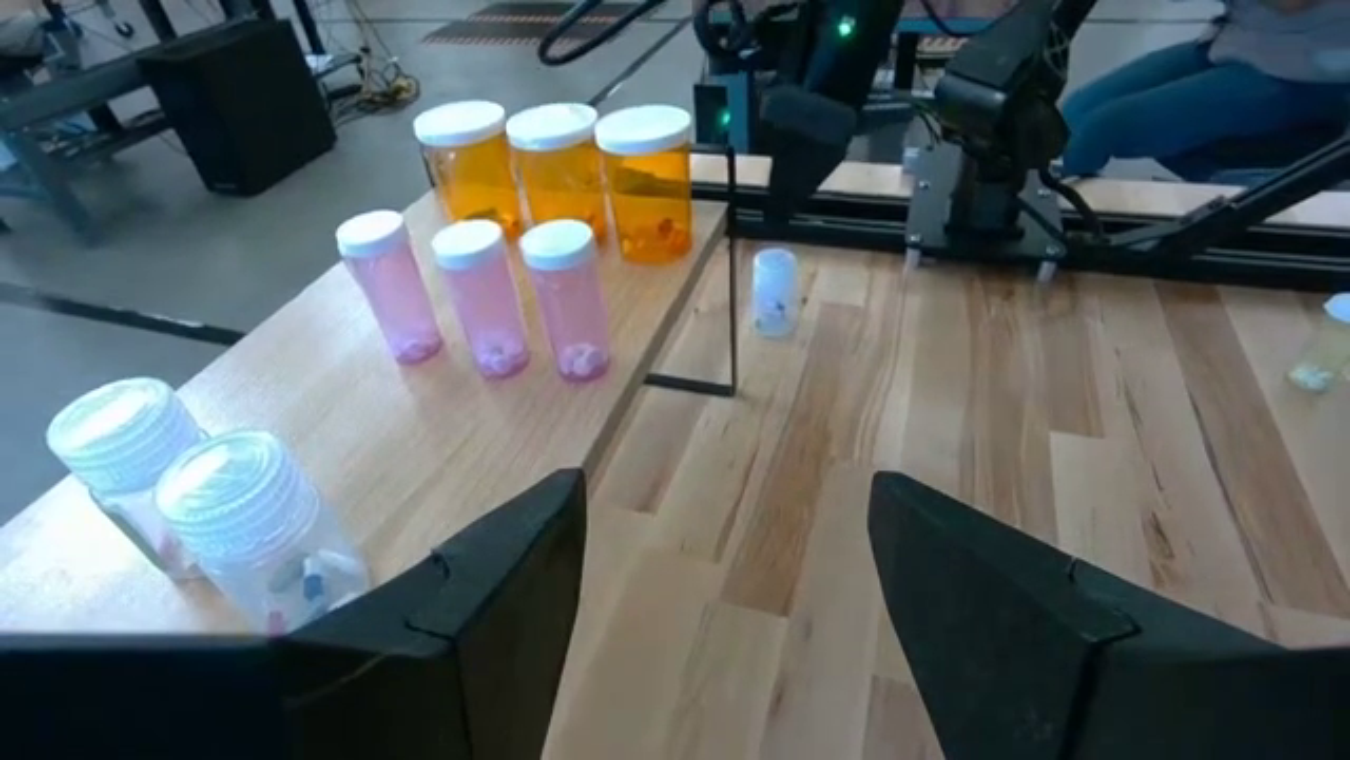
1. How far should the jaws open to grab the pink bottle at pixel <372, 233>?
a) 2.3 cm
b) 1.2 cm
a)
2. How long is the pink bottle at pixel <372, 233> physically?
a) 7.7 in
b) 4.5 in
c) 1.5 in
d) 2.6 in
d)
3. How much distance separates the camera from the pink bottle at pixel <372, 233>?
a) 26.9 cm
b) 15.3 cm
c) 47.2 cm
a)
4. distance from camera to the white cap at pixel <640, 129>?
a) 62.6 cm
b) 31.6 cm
b)
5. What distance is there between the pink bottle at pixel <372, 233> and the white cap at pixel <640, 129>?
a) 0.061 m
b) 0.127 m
b)
